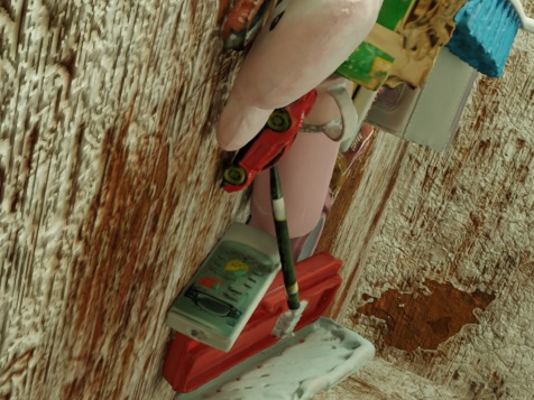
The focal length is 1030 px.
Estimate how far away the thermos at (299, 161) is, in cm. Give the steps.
Opposite edges: (345, 80), (292, 240)
Actual span across the view ≈ 13.8 cm
Span in pixels = √((345 − 292)² + (240 − 80)²) = 169 px
Depth = focal length × actual span ÷ span in pixels = 1030 × 13.8 ÷ 169 = 84.1 cm
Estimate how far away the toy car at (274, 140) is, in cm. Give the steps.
Opposite edges: (316, 89), (224, 189)
Actual span across the view ≈ 9.9 cm
Span in pixels = √((316 − 224)² + (189 − 89)²) = 136 px
Depth = focal length × actual span ÷ span in pixels = 1030 × 9.9 ÷ 136 = 75.0 cm
